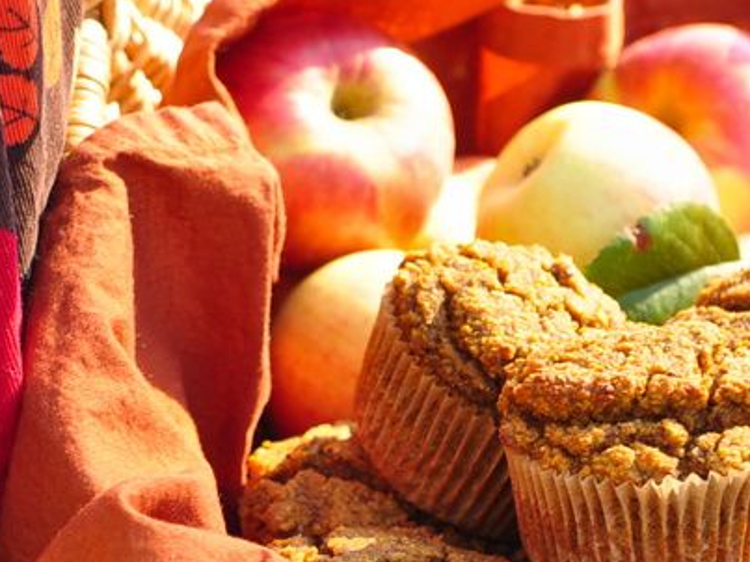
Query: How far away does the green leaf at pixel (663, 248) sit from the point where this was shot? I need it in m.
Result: 0.808
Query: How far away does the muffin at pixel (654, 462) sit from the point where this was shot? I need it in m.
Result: 0.696
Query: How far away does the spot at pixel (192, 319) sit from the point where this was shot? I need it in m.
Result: 0.746
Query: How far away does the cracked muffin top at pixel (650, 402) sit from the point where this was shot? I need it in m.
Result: 0.706
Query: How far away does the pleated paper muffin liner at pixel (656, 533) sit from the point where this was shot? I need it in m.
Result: 0.696
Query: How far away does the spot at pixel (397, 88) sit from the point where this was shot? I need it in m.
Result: 0.883
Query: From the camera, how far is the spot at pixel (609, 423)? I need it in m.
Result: 0.704
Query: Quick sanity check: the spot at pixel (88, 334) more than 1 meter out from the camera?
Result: No
